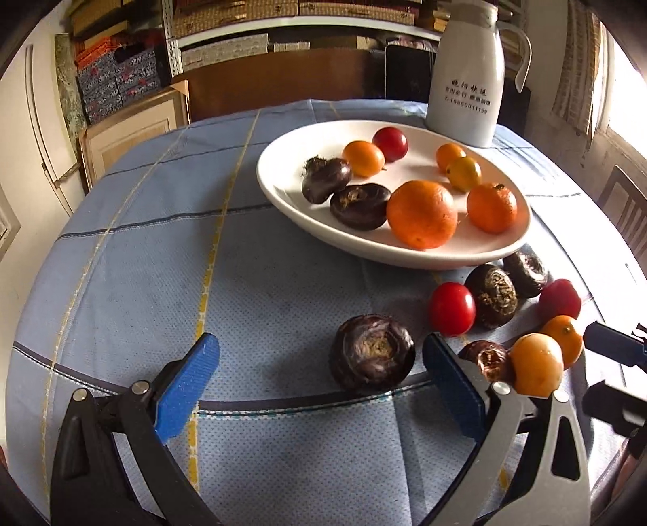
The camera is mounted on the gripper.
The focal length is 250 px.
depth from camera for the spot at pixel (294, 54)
77.1 cm.
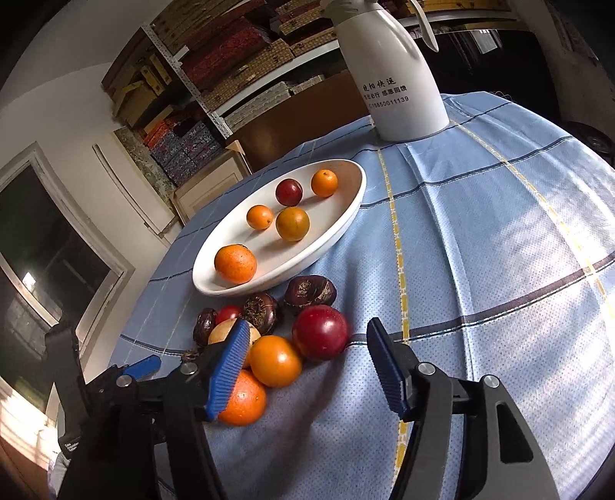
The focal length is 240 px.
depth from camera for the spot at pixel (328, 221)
27.0 cm.
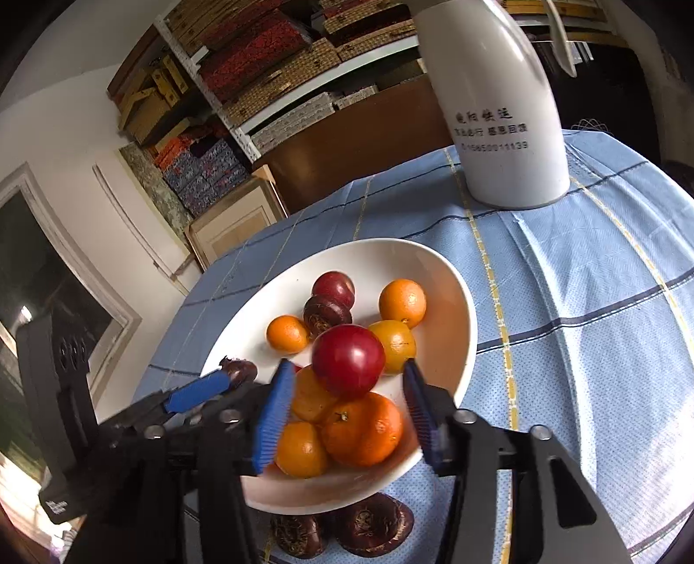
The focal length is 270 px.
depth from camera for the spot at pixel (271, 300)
30.2 cm.
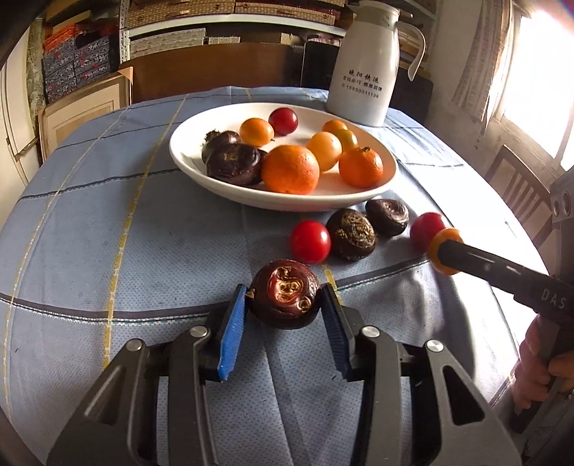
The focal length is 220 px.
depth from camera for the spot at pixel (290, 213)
19.2 cm.
